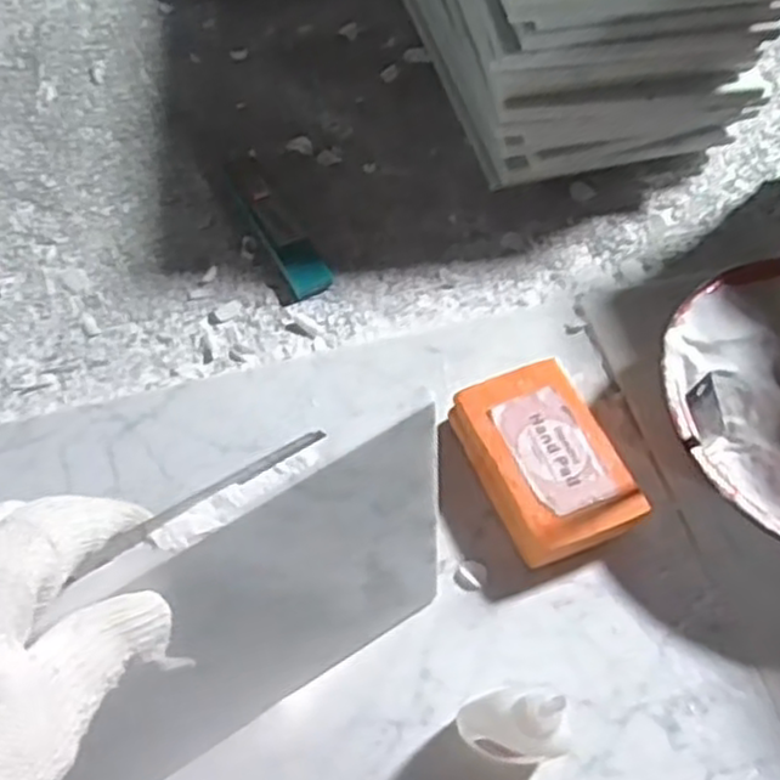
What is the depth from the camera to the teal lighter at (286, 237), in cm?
53.7
